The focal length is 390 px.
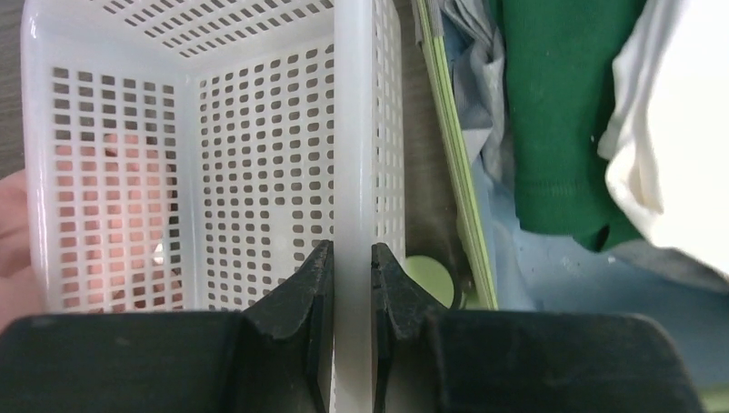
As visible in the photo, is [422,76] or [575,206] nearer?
[575,206]

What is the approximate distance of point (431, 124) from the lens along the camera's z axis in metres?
0.300

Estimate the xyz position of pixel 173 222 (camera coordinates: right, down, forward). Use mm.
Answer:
(-146, 12, 296)

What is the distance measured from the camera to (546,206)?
203 millimetres

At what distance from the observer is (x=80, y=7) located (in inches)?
8.84

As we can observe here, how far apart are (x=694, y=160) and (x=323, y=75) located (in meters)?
0.194

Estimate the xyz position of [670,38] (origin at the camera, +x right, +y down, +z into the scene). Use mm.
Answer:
(131, -72, 170)

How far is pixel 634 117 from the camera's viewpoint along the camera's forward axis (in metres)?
0.172

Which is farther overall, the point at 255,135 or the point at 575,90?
the point at 255,135

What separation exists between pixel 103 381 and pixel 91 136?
267 mm

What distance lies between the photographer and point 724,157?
0.162 metres

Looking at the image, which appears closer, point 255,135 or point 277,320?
point 277,320

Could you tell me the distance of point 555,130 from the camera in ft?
0.639

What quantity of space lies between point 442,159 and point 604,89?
0.123 meters

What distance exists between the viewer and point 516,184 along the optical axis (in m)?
0.217

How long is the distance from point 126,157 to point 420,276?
214mm

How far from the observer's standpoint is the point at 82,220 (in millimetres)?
239

